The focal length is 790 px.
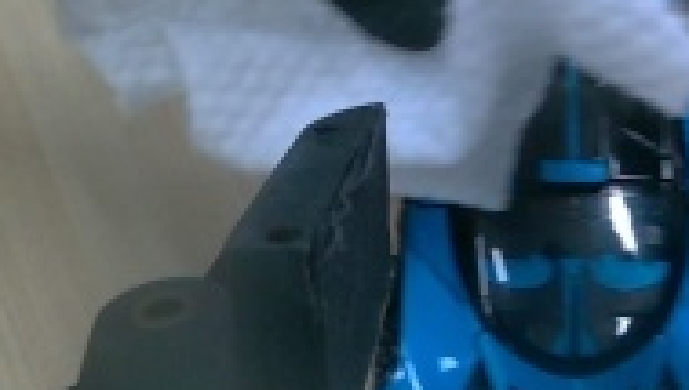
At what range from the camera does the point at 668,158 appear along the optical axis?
13.7 cm

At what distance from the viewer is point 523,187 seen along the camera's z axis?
0.139m

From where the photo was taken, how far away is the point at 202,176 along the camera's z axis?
19.4 centimetres

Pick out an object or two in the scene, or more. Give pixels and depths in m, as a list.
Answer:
- blue toy car (588, 311): 0.131 m

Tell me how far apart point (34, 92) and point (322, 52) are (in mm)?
111

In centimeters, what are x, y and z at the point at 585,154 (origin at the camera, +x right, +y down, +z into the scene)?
(4.2, -0.7, 13.5)

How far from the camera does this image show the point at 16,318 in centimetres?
18.4

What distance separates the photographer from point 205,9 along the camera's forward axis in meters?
0.150

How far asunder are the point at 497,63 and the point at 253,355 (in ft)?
0.197

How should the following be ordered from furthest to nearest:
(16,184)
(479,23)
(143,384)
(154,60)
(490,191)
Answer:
(16,184)
(154,60)
(490,191)
(479,23)
(143,384)

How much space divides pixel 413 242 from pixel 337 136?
61 mm

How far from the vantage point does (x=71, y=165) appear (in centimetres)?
20.3

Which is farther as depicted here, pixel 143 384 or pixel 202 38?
pixel 202 38

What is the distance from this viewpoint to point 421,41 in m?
0.123

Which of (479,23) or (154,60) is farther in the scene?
(154,60)

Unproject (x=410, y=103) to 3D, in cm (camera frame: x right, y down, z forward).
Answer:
(1.1, -1.5, 12.7)

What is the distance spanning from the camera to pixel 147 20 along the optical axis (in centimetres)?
15.5
